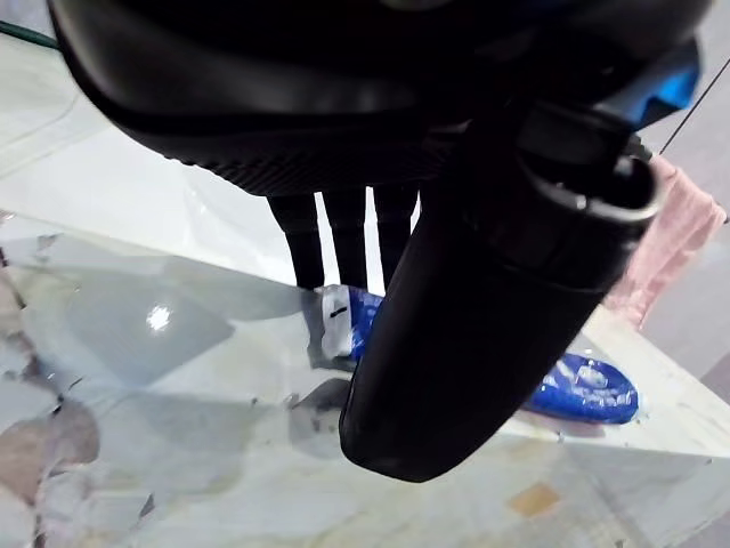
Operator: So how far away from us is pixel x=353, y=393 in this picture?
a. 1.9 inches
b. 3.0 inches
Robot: b
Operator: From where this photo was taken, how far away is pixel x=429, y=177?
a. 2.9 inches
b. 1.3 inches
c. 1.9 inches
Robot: a
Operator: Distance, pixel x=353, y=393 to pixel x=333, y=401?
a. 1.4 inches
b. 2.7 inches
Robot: b
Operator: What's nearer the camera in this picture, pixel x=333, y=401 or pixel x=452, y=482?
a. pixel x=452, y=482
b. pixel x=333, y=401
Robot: b
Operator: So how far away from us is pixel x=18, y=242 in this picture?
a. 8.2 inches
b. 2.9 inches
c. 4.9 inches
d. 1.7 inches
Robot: c
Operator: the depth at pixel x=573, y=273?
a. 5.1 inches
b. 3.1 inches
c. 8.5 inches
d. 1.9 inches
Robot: d
